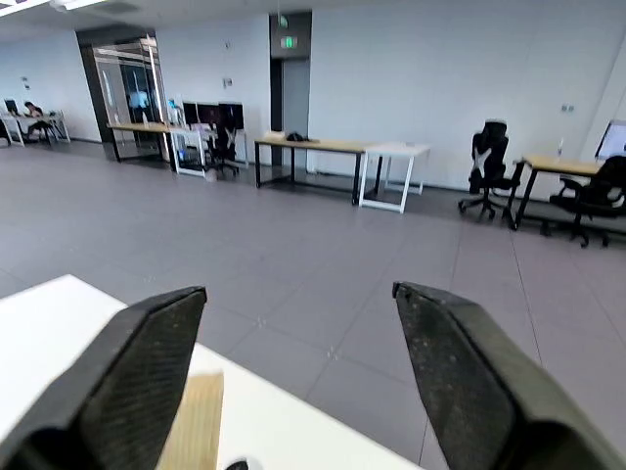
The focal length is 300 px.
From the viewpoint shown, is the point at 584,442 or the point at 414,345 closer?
the point at 584,442

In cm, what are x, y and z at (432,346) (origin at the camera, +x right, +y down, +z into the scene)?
(3.2, 2.1, 7.5)

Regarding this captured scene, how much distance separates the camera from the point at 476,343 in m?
0.061

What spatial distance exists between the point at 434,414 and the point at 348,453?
0.308m

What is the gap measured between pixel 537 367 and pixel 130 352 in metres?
0.081

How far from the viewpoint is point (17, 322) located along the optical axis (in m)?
0.507

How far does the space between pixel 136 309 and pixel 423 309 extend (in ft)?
0.242

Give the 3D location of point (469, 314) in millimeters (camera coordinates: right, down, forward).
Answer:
(37, 12, 67)

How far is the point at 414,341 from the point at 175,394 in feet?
0.225

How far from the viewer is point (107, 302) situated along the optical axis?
0.565 metres

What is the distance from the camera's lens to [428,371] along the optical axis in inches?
3.08

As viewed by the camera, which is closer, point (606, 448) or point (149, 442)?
point (606, 448)

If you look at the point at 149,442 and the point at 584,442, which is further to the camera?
the point at 149,442

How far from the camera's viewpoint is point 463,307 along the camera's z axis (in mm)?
69

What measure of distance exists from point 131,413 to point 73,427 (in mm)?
14

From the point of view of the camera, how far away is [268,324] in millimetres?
1474

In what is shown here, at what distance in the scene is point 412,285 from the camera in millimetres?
91

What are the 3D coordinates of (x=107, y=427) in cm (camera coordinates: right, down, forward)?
(-3.8, 3.1, 5.6)

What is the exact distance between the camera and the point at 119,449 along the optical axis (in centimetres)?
5.9

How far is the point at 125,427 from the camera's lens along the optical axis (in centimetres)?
6.1

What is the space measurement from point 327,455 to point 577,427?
33.8 centimetres
